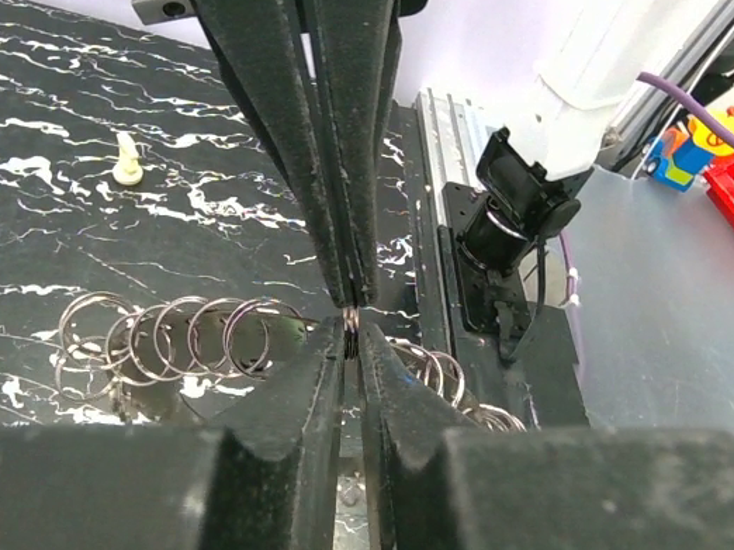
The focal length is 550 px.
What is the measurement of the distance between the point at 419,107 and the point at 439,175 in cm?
14.4

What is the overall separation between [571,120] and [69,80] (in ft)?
1.553

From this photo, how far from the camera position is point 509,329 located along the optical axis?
508 millimetres

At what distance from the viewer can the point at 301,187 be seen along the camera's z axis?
11.2cm

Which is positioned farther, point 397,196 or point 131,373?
point 397,196

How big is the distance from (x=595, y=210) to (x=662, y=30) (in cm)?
37.3

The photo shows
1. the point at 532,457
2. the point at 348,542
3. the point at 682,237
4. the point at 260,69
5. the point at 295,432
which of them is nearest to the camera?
the point at 532,457

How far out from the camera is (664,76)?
711mm

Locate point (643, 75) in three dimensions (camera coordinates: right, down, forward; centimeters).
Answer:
(19.7, -14.3, 39.1)

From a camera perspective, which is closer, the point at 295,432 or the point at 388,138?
the point at 295,432

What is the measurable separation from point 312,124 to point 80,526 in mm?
87

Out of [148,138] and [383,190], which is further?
[383,190]

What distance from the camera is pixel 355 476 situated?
381 millimetres

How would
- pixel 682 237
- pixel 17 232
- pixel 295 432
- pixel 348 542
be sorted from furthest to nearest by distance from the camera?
pixel 682 237 > pixel 17 232 > pixel 348 542 > pixel 295 432

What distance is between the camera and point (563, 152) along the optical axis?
0.424 meters

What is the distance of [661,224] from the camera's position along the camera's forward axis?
734mm

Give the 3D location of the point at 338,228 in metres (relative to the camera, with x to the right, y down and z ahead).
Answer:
(-0.006, -0.010, 0.119)

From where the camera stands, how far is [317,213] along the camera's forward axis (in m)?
0.115

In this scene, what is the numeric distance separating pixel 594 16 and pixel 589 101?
0.059 meters

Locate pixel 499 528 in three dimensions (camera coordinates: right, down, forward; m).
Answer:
(0.007, 0.014, 0.031)

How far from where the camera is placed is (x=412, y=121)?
28.14 inches

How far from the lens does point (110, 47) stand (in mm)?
590

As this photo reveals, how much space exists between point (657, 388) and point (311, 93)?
1.773ft
